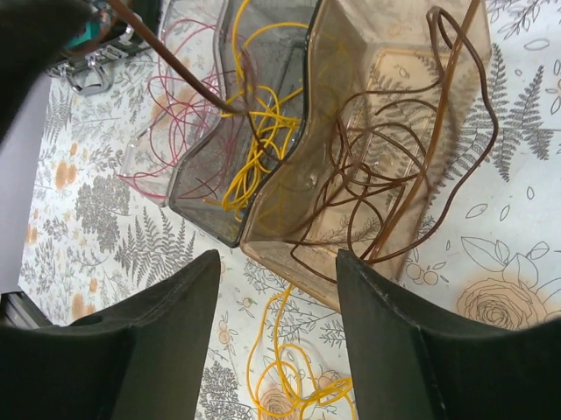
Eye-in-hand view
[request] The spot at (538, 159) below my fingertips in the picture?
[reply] No.
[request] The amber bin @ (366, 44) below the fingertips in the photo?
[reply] No.
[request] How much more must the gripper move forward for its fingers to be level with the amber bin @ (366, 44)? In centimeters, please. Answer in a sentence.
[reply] That'd be 15.8 cm.
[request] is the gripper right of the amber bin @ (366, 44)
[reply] No
